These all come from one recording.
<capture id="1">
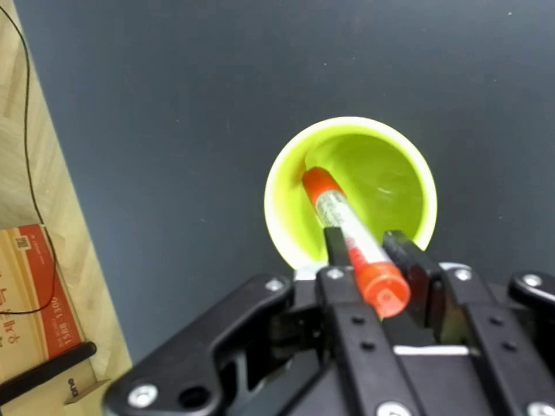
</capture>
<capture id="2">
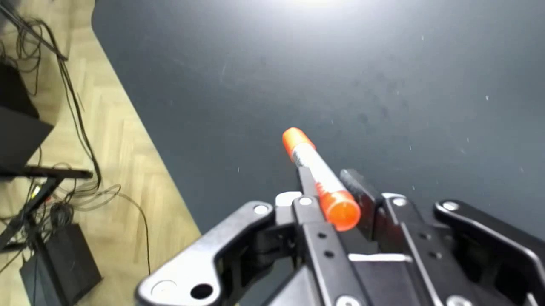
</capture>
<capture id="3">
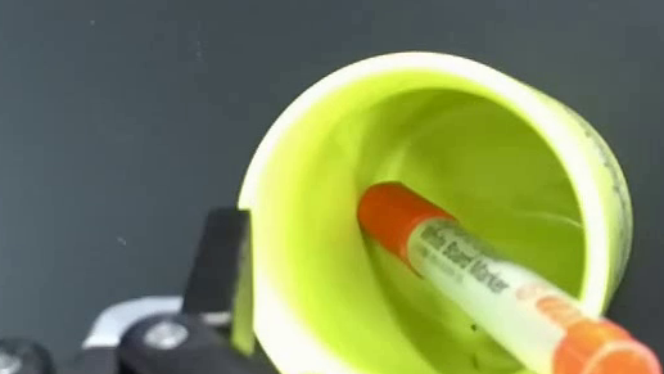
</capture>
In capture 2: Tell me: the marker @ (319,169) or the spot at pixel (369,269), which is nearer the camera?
the spot at pixel (369,269)

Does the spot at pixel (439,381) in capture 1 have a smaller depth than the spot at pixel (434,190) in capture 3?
yes

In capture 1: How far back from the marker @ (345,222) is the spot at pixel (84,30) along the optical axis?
7.8 inches

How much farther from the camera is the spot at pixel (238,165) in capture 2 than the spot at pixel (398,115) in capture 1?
10.7 inches

